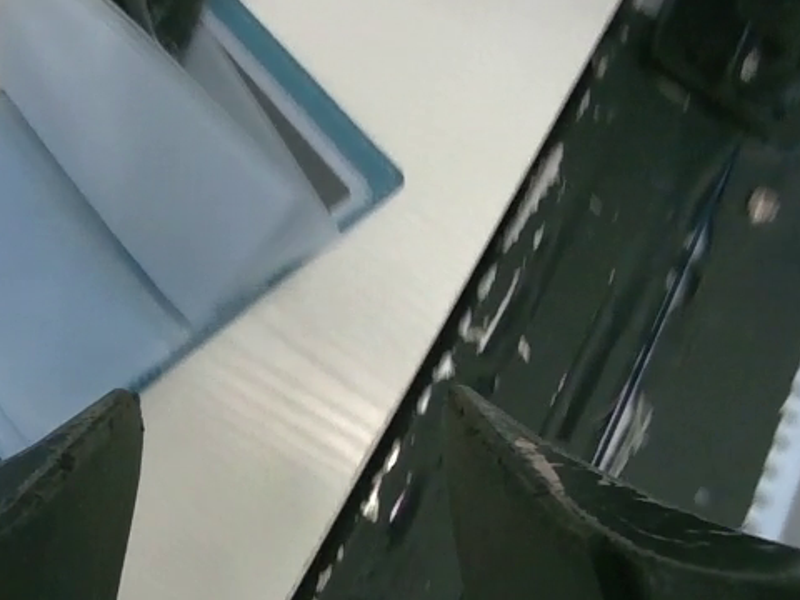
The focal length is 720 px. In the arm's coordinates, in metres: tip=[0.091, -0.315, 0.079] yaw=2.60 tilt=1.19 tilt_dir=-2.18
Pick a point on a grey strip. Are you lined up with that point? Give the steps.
Grey strip: pixel (325, 167)
Going straight down, the gripper lands at: (251, 445)
Error right in the picture ≈ 0.022 m
Error up in the picture ≈ 0.086 m
Picture right, in the arm's axes = (cos(yaw), sin(yaw)) = (cos(2.60), sin(2.60)) = (-0.857, 0.516)
Picture up, in the arm's axes = (-sin(yaw), cos(yaw)) = (-0.516, -0.857)
Move = error right × picture right + error up × picture up = 0.022 × (-0.857, 0.516) + 0.086 × (-0.516, -0.857) = (-0.063, -0.062) m
New position = tip + move = (0.091, -0.315) + (-0.063, -0.062) = (0.028, -0.377) m
Length of the move = √((-0.063)² + (-0.062)²) = 0.088 m
Lined up (within 0.02 m)? 0.088 ≥ 0.02, so no
